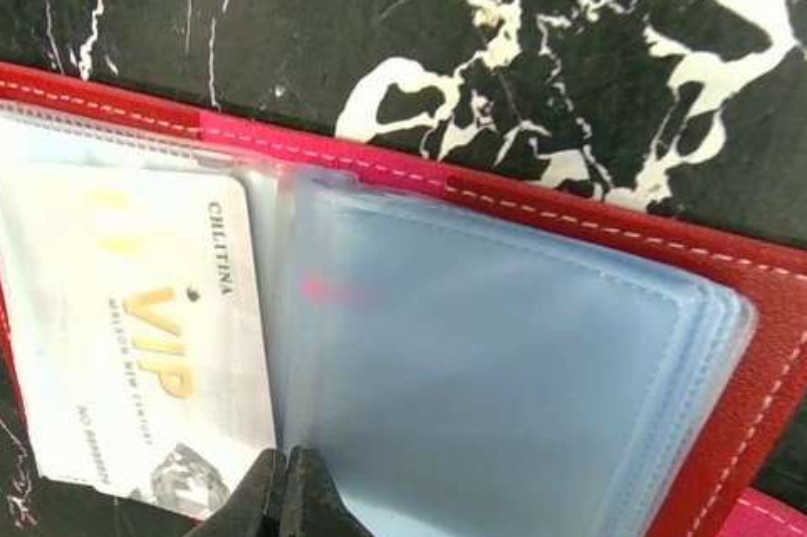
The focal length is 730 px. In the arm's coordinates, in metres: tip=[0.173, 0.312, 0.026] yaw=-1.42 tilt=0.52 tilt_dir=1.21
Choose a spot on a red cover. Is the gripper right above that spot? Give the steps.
Red cover: at (801, 286)
Where the gripper would land: (313, 429)
Error right in the picture ≈ 0.076 m
Error up in the picture ≈ 0.054 m
Picture right, in the arm's axes = (cos(yaw), sin(yaw)) = (cos(-1.42), sin(-1.42)) = (0.150, -0.989)
Picture up, in the arm's axes = (-sin(yaw), cos(yaw)) = (0.989, 0.150)
Move = error right × picture right + error up × picture up = 0.076 × (0.150, -0.989) + 0.054 × (0.989, 0.150) = (0.065, -0.067) m
New position = tip + move = (0.173, 0.312) + (0.065, -0.067) = (0.238, 0.245) m
Length of the move = √(0.065² + (-0.067)²) = 0.093 m
Lined up (within 0.02 m)? 0.093 ≥ 0.02, so no
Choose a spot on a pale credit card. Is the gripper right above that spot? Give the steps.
Pale credit card: at (133, 287)
Where the gripper would land: (313, 429)
Error right in the picture ≈ -0.035 m
Error up in the picture ≈ 0.032 m
Picture right, in the arm's axes = (cos(yaw), sin(yaw)) = (cos(-1.42), sin(-1.42)) = (0.150, -0.989)
Picture up, in the arm's axes = (-sin(yaw), cos(yaw)) = (0.989, 0.150)
Move = error right × picture right + error up × picture up = -0.035 × (0.150, -0.989) + 0.032 × (0.989, 0.150) = (0.026, 0.039) m
New position = tip + move = (0.173, 0.312) + (0.026, 0.039) = (0.199, 0.351) m
Length of the move = √(0.026² + 0.039²) = 0.047 m
Lined up (within 0.02 m)? 0.047 ≥ 0.02, so no
